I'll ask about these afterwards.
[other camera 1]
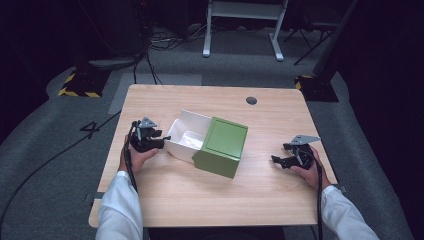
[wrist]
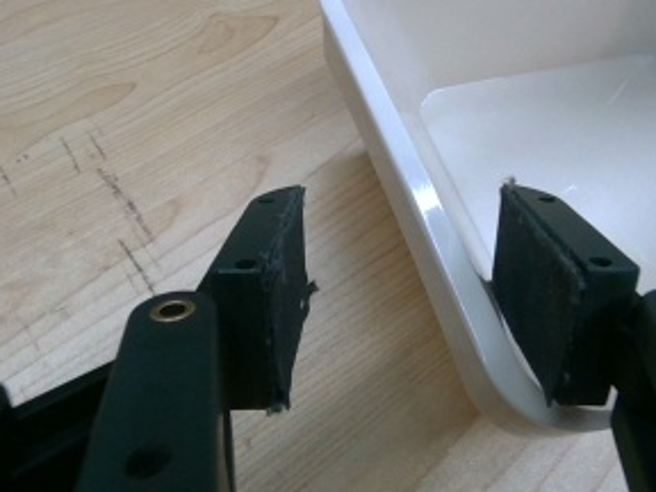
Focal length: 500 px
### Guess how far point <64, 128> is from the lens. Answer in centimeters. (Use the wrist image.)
The range from the camera to point <64, 128> is 18.4 centimetres.

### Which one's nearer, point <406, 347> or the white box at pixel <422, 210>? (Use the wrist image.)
Out of point <406, 347> and the white box at pixel <422, 210>, closest to the camera is the white box at pixel <422, 210>.

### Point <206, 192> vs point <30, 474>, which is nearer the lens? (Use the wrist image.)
For point <206, 192> versus point <30, 474>, closer to the camera is point <30, 474>.

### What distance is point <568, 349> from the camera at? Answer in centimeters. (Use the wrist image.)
The range from the camera to point <568, 349> is 7.8 centimetres.

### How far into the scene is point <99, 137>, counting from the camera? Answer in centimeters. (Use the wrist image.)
Point <99, 137> lies at roughly 18.2 centimetres from the camera.

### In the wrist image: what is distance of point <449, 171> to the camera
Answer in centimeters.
Point <449, 171> is at a depth of 17.3 centimetres.

